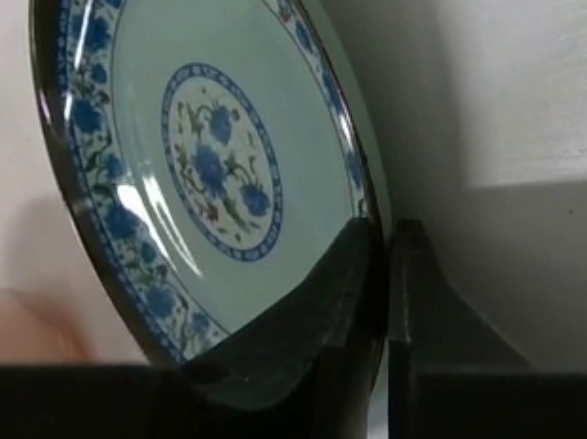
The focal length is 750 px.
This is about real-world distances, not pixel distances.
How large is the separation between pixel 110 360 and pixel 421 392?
13.42 inches

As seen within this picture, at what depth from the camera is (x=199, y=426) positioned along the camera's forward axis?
0.041 meters

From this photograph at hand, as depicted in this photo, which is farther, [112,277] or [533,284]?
[112,277]

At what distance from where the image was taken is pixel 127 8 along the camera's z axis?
203 millimetres

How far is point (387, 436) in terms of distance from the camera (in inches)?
1.75

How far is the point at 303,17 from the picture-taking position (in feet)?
0.431

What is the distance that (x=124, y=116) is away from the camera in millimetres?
228

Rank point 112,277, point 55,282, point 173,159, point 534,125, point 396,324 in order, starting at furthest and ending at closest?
point 55,282
point 112,277
point 173,159
point 534,125
point 396,324

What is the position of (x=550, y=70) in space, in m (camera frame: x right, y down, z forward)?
(0.039, -0.023, 0.108)

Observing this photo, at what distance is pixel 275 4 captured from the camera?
0.511 ft

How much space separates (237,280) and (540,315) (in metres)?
0.102

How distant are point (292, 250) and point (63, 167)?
0.097 m

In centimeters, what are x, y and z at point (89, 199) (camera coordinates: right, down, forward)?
(-6.1, -0.7, 24.1)

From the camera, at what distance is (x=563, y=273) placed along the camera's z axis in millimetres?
114

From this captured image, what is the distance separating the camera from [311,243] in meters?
0.172

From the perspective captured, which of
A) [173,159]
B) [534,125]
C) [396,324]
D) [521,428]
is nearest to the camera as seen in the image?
[521,428]

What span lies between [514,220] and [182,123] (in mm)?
110

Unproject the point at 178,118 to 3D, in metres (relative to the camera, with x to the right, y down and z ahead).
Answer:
(-0.030, -0.028, 0.206)

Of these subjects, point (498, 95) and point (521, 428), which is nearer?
point (521, 428)

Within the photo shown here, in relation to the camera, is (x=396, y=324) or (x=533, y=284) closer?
(x=396, y=324)

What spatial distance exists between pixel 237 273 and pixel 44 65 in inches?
3.49

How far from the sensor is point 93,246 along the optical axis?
24.1cm

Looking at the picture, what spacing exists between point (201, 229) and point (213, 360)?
0.134m
